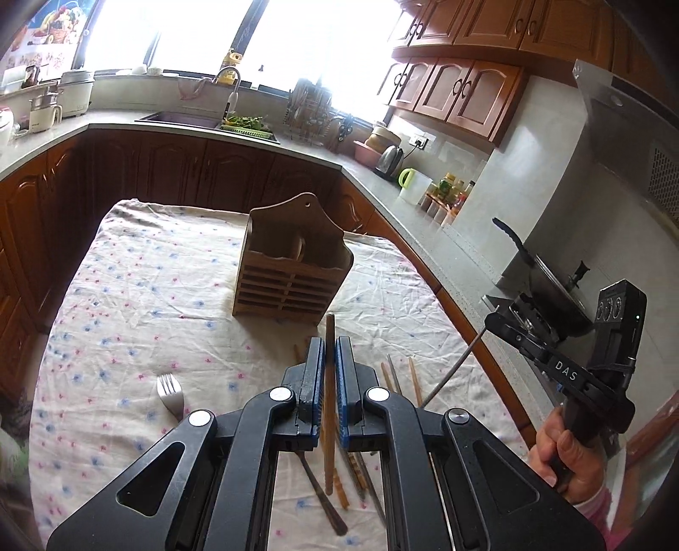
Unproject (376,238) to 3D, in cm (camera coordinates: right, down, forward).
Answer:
(15.2, -12.1, 79.0)

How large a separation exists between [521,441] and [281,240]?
0.615 m

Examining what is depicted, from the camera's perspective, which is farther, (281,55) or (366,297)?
(281,55)

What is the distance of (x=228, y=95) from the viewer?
50.78 inches

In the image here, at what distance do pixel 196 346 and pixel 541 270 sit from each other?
0.831m

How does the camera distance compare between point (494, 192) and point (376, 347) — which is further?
point (494, 192)

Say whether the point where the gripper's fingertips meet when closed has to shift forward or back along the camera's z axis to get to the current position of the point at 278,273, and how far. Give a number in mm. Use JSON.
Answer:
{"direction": "forward", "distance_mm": 211}

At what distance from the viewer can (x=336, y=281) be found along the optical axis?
14.61 inches

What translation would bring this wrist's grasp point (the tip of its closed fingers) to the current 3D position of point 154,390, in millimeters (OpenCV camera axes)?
(-197, 94, 102)

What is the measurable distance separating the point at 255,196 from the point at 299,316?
110.5cm

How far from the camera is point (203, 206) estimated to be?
4.166 ft

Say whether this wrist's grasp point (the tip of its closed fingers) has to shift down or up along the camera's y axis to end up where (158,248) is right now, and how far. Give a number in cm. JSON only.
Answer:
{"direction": "up", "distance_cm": 8.9}

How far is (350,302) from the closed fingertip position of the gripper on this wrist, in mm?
379

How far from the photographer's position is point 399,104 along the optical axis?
1.322 m

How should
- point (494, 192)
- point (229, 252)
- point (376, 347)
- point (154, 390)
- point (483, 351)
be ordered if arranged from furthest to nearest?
1. point (494, 192)
2. point (483, 351)
3. point (229, 252)
4. point (376, 347)
5. point (154, 390)

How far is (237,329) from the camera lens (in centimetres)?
35.5

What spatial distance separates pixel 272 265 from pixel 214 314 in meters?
0.119

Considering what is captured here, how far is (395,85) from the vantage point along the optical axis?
1357 mm

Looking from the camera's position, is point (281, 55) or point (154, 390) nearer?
point (154, 390)

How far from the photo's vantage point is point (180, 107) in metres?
1.234

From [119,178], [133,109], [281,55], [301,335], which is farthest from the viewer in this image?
[281,55]

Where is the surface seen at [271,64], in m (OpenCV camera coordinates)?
(-0.394, -1.525, 1.375)

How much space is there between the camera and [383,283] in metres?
0.618

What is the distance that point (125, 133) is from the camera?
2.753ft

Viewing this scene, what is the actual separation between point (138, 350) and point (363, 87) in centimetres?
219.2

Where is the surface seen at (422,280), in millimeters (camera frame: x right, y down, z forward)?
(265, 7, 695)

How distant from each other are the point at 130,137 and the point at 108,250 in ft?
3.269
